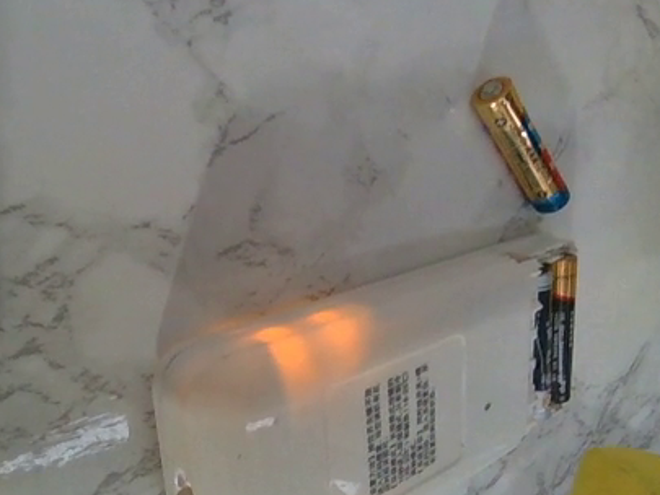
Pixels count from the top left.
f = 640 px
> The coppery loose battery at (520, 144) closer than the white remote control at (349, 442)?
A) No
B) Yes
A
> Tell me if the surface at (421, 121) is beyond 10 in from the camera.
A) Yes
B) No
B
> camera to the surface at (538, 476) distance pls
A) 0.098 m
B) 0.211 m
B
